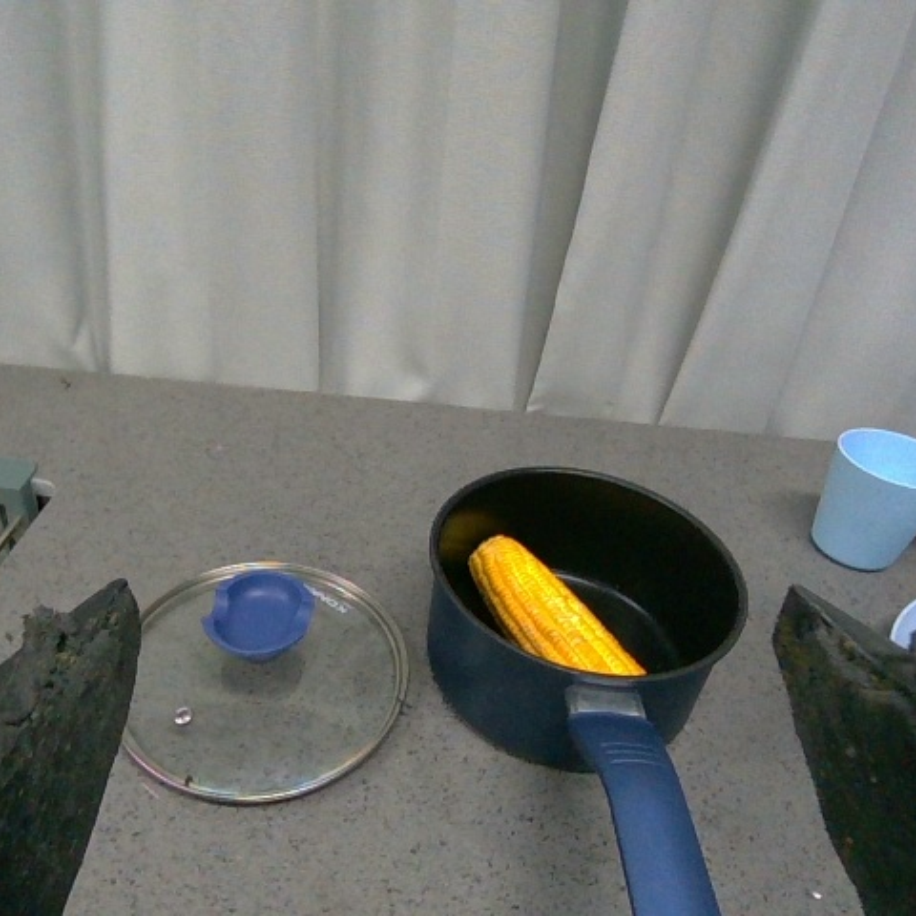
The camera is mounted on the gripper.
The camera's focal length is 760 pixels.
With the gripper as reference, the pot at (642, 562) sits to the right.
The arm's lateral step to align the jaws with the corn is 3.1 inches to the right.
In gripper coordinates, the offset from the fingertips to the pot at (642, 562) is 6.1 inches to the right, 8.7 inches down and 12.1 inches forward.
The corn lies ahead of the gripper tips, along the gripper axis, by 9.2 inches.
